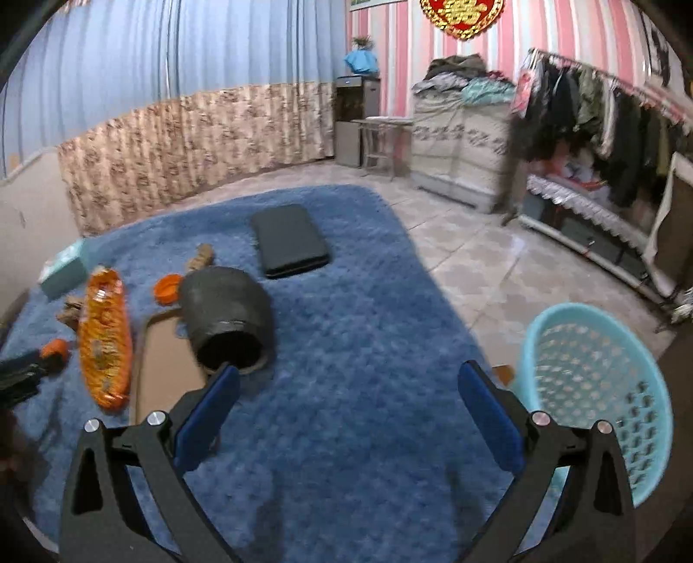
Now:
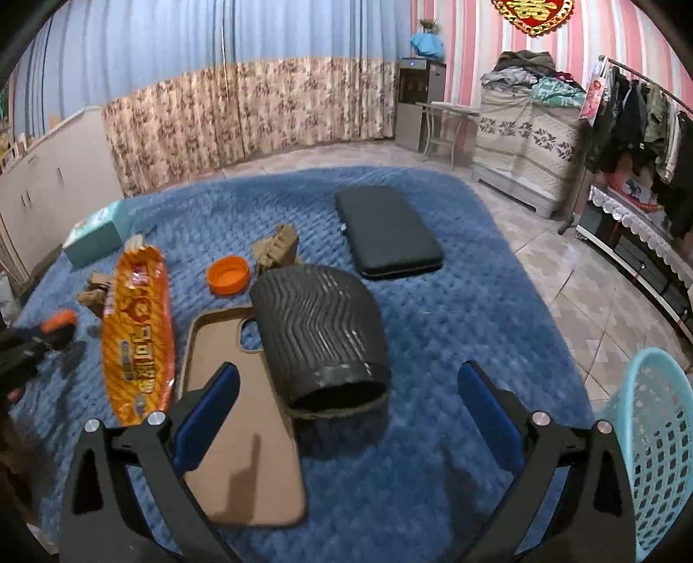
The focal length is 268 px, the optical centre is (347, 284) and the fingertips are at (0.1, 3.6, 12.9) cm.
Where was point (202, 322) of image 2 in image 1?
[151, 323]
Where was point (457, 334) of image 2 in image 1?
[335, 309]
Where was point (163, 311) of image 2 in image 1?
[123, 316]
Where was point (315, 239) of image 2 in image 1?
[233, 255]
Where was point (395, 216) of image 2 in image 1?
[295, 228]
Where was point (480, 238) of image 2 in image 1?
[371, 235]
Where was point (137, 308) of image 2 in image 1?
[104, 315]
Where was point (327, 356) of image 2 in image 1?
[215, 319]
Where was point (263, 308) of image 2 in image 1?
[182, 298]
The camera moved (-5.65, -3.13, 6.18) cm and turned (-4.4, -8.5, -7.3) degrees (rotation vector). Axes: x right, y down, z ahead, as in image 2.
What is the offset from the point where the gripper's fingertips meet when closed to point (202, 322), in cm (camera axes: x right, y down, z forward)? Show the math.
Match in image 1: (151, 323)
Lens distortion: large, but it has little effect on this depth
With the camera's turn undone = (151, 323) rotated by (4.4, 8.5, 7.3) degrees = (205, 279)
Disparity in y = 279 - 322 = -43 px
Pixels from centre = 279 - 284 = -5 px
Depth = (focal length * move down - pixels from centre * move ahead) / disparity = (268 * (-3.13) - (-5) * 6.18) / (-43) = (-838.84 - (-30.9)) / (-43) = -807.94 / (-43) = 18.8 cm
Right of the camera: about -11.5 cm
Down from the camera: about 3.0 cm
Offset = (right, down, depth) - fingertips = (-11.5, 3.0, 18.8) - (0.1, 3.6, 12.9) = (-11.6, -0.6, 5.9) cm
Between the fingers? no
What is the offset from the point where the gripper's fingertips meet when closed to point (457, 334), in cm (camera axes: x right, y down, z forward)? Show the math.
Match in image 1: (335, 309)
Lens distortion: too large to triangulate
Estimated depth: about 18.2 cm
Right of the camera: about 8.0 cm
Down from the camera: about 3.7 cm
Offset = (right, down, depth) - fingertips = (8.0, 3.7, 18.2) - (0.1, 3.6, 12.9) = (7.9, 0.1, 5.3) cm
Between the fingers? no
